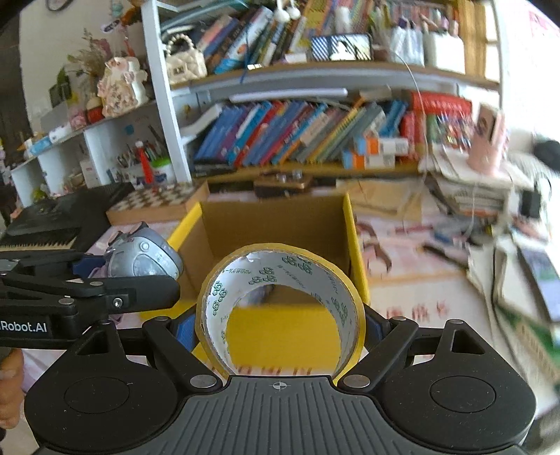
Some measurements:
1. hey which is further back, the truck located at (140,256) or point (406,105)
point (406,105)
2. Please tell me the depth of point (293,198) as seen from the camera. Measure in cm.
~37.9 cm
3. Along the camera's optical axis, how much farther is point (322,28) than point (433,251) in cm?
~9.3 cm
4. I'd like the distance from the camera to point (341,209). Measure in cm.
~37.8 cm
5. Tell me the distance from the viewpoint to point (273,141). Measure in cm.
~70.4 cm
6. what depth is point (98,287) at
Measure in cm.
~8.8 cm
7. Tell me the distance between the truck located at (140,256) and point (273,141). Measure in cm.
~64.6 cm
